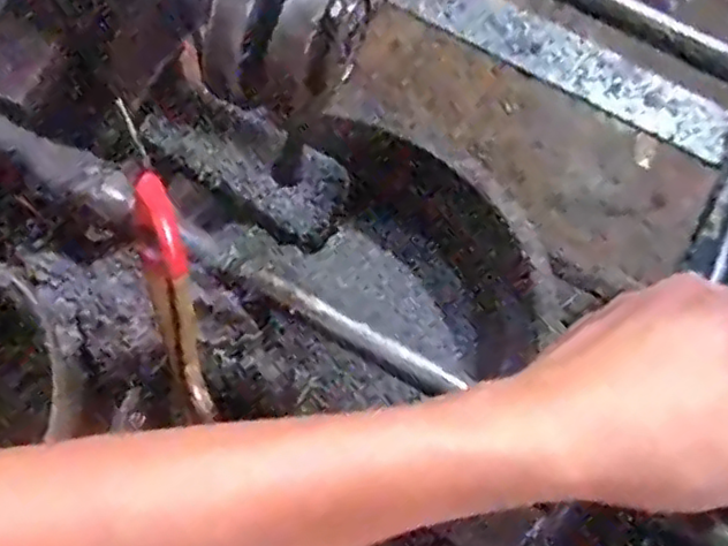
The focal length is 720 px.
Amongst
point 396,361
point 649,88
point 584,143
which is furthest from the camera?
point 584,143

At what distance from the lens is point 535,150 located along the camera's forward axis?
1.129m

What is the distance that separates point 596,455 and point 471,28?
1.032ft

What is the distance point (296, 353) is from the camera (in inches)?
13.24

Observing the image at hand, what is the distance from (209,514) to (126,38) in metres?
0.237

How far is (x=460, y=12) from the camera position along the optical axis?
47.0 cm

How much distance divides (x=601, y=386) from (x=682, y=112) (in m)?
0.272

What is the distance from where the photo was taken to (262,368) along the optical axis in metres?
0.334

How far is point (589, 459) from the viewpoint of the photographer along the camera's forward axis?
0.764 feet

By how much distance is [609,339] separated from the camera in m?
0.265

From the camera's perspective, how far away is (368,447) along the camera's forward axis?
0.744 feet

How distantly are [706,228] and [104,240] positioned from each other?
1.048 ft

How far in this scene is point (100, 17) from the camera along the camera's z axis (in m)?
0.339

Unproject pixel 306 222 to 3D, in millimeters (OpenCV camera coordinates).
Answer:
(-38, -32, 474)

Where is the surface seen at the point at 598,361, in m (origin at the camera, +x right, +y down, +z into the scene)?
(0.081, 0.031, 0.256)

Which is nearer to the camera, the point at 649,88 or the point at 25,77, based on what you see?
the point at 25,77

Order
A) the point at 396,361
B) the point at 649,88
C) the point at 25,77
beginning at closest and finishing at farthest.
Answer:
the point at 396,361 → the point at 25,77 → the point at 649,88

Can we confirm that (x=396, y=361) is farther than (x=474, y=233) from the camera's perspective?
No

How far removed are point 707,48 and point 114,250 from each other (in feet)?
0.969

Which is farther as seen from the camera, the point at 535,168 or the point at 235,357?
the point at 535,168

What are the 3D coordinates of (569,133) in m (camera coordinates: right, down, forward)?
(0.301, -0.204, 1.113)

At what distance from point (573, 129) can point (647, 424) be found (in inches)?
36.92

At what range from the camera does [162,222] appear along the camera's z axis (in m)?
0.276
